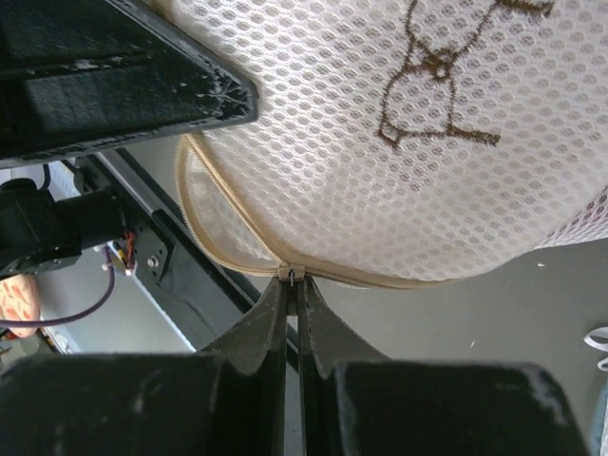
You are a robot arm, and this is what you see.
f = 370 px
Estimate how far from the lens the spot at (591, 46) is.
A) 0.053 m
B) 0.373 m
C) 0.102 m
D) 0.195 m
C)

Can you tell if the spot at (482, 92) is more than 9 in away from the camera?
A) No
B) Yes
A)

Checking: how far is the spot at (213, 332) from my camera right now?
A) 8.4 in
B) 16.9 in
B)

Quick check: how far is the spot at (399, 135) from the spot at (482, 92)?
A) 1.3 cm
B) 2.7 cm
B)

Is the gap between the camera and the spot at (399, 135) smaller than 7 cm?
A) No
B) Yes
A)

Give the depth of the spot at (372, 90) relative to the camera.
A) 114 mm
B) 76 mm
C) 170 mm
A)

